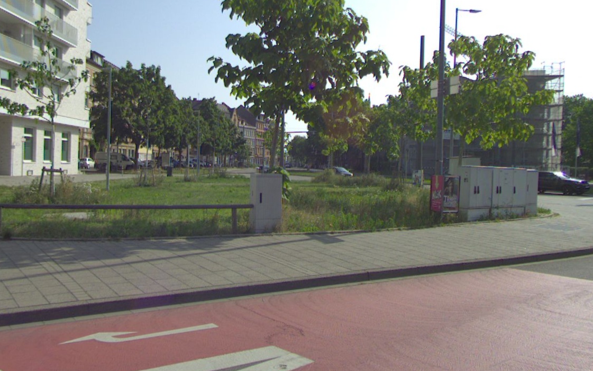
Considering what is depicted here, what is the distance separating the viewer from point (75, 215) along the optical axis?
1090 cm

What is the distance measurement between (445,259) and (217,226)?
163 inches

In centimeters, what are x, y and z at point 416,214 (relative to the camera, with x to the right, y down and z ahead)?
(273, 65, 1289)

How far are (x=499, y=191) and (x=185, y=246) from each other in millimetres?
10203

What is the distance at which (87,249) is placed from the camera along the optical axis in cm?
764

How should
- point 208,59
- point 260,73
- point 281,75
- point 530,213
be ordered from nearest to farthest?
point 281,75
point 260,73
point 208,59
point 530,213

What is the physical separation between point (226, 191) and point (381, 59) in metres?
12.3

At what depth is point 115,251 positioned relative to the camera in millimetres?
7553

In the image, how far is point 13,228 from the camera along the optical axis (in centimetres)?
861

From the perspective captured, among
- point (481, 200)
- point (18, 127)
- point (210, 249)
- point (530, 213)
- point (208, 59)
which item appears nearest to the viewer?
point (210, 249)

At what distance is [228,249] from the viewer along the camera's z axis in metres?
8.33

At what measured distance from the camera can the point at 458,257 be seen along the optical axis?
908cm

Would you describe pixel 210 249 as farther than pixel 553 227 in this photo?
No

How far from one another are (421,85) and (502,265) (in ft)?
36.5

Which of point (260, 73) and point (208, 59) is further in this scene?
point (208, 59)

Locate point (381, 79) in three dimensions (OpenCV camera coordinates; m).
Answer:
(1.90, -2.36, 12.47)

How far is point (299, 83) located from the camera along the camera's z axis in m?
12.9

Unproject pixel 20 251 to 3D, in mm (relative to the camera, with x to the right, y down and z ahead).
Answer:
(-3963, 931, 7094)

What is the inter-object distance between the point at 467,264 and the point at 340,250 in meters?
1.95

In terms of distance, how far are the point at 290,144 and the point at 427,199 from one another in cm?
3699

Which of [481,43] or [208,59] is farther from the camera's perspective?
[481,43]

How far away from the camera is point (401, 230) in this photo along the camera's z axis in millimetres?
11672

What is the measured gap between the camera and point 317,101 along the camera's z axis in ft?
44.3
